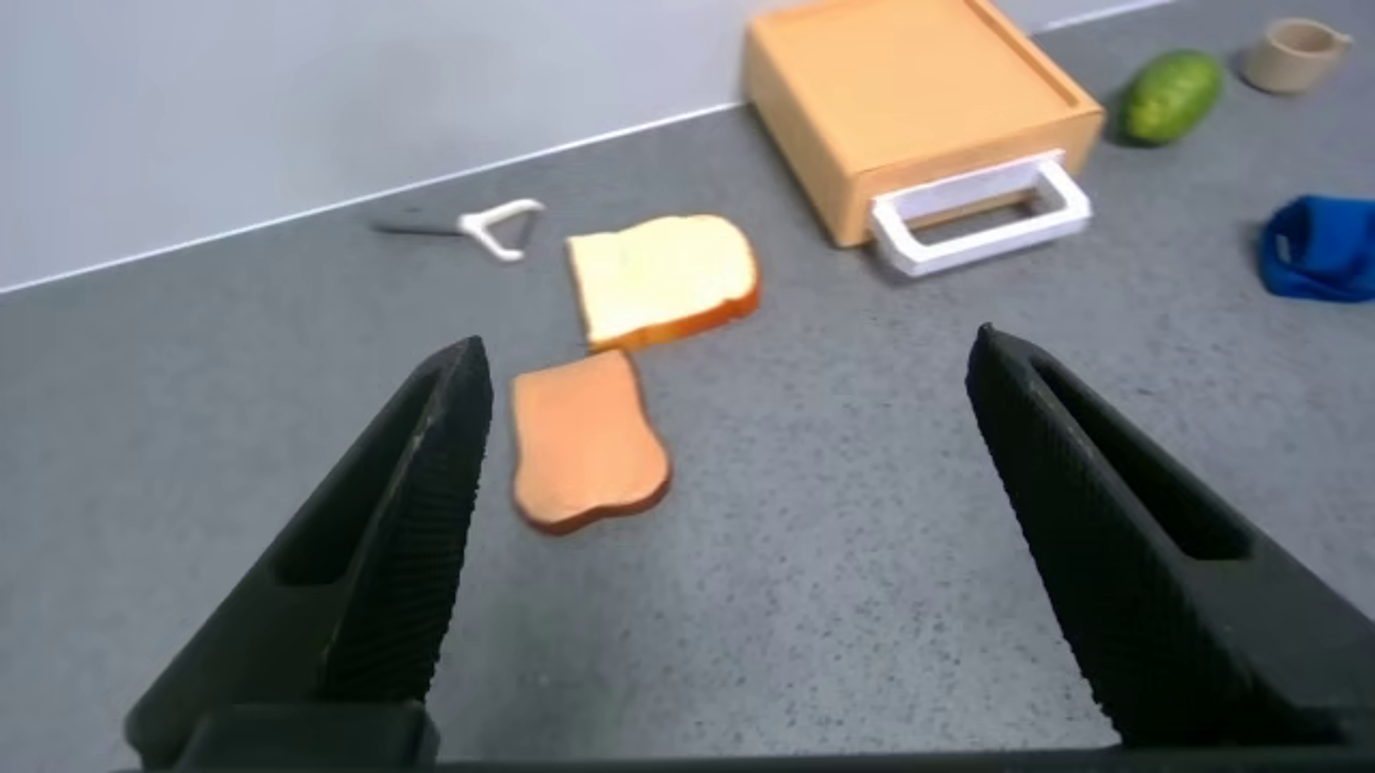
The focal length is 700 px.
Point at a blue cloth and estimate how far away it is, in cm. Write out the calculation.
Position in the image: (1320, 228)
Edge pixels: (1316, 196), (1316, 297)
Size in the image = 297 - 196 = 101 px
Physical size ≈ 6.8 cm
Depth = focal length * physical size / size in the image = 700 * 6.8 / 101 = 47.1 cm
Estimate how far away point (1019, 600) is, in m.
0.386
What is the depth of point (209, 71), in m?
0.495
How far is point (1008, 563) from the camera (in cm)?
39.7
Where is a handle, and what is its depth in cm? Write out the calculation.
Position in the image: (918, 258)
Edge pixels: (877, 241), (1081, 189)
Size in the image = sqrt((1081 - 877)^2 + (241 - 189)^2) = 211 px
Physical size ≈ 15.2 cm
Depth = focal length * physical size / size in the image = 700 * 15.2 / 211 = 50.4 cm
